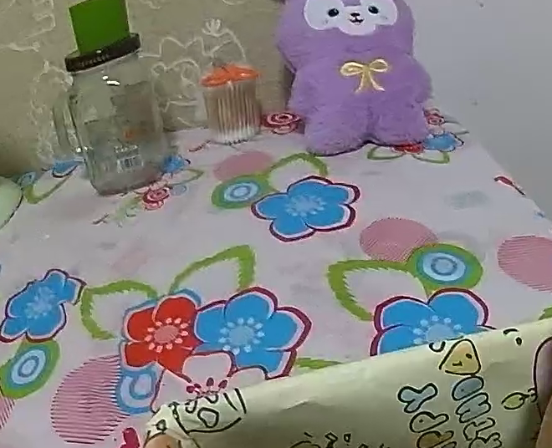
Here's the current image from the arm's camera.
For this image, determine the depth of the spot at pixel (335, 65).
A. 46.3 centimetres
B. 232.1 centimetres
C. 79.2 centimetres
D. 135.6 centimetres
A

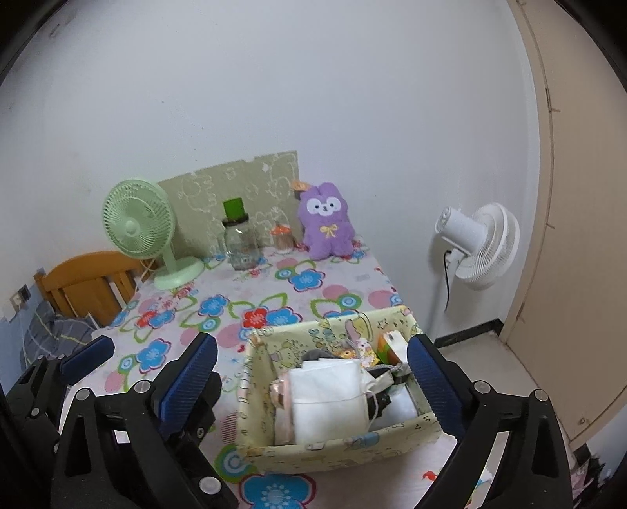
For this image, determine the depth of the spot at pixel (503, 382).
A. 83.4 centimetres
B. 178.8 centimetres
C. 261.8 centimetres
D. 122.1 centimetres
A

